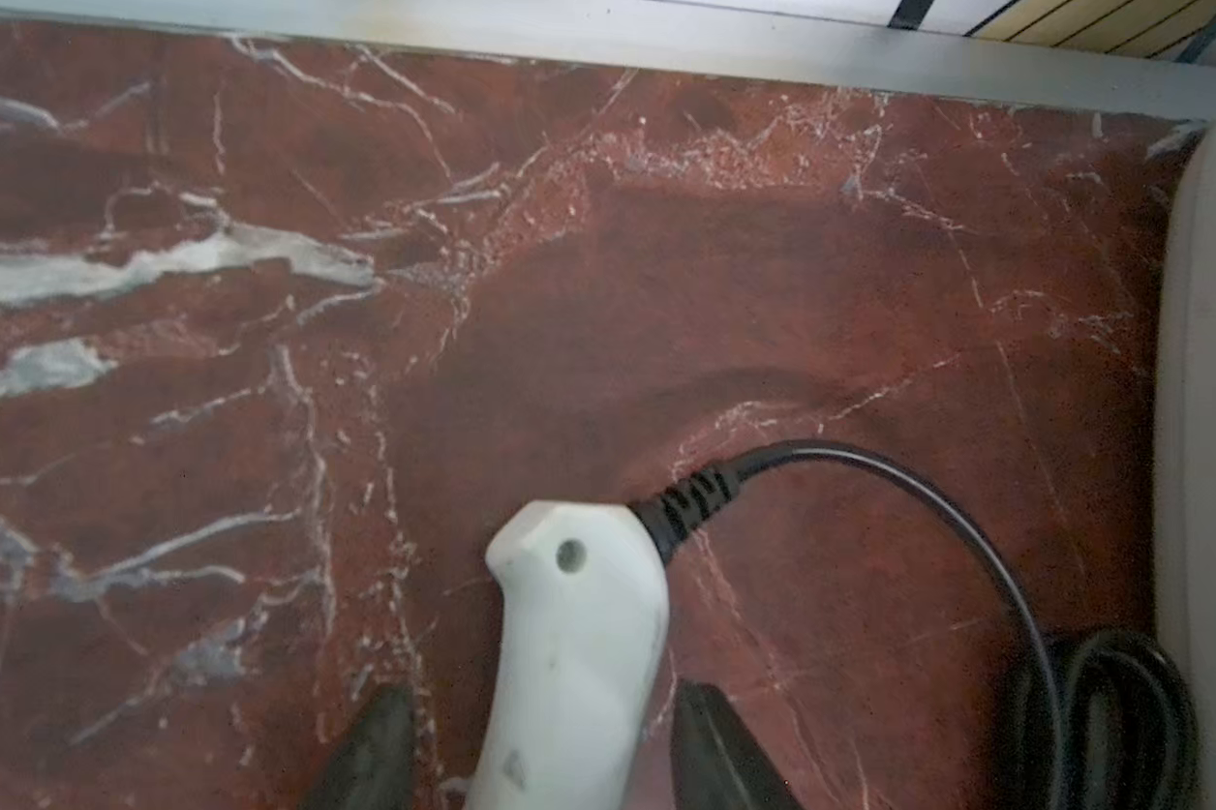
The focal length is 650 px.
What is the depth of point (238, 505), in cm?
11.1
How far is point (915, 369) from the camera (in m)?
0.15
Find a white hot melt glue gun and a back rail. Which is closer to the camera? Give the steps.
White hot melt glue gun: at (569, 673), depth ~ 9.3 cm
Back rail: at (522, 8), depth ~ 16.0 cm
Compare the depths: 9.3 < 16.0
Closer: white hot melt glue gun
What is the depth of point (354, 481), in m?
0.12
